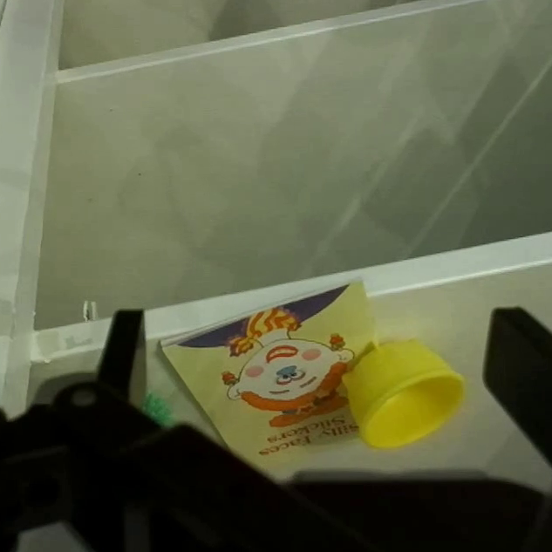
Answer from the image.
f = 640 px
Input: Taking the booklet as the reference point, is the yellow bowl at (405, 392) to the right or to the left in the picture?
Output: right
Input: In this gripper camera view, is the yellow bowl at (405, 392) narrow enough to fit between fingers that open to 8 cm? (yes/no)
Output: yes
